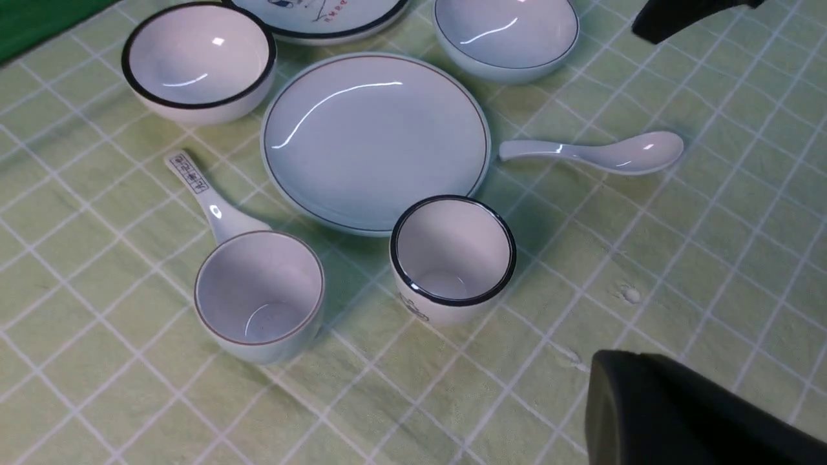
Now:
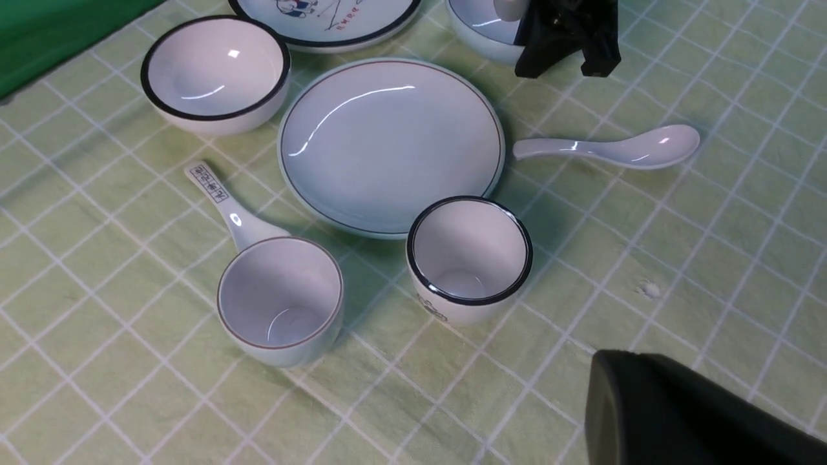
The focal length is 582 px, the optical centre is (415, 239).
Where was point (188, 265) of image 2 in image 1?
[165, 256]
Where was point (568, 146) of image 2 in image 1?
[553, 149]
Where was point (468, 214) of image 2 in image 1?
[453, 213]
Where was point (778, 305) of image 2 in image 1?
[754, 313]
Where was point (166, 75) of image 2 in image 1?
[147, 61]
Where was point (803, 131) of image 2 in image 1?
[784, 142]
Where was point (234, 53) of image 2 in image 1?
[218, 41]
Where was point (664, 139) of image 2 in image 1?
[648, 145]
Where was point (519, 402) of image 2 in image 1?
[498, 404]
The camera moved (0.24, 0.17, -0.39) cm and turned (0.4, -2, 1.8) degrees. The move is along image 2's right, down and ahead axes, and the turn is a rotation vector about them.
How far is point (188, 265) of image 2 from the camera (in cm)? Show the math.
Same point in image 1: (165, 256)
Lens distortion: small
With the camera's turn undone = (165, 256) rotated by (-0.4, 2, -1.8) degrees = (189, 267)
Parallax in y = 267 - 265 = 2 px, too small to triangulate
Estimated depth ≈ 42.6 cm
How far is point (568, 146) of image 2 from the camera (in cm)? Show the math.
Same point in image 1: (553, 149)
Lens distortion: small
With the camera's turn undone = (553, 149) rotated by (-0.4, 2, -1.8) degrees = (572, 148)
Parallax in x = 572 - 568 = 4 px, too small to triangulate
Estimated depth ≈ 48.1 cm
